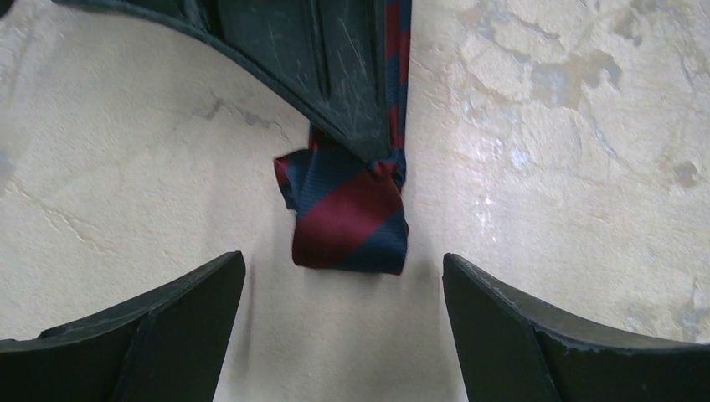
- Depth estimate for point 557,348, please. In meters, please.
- 0.06 meters
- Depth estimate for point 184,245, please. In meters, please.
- 0.17 meters
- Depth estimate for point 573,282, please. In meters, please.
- 0.16 meters
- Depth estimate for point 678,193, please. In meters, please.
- 0.17 meters
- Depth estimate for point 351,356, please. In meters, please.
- 0.16 meters
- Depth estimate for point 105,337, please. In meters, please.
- 0.07 meters
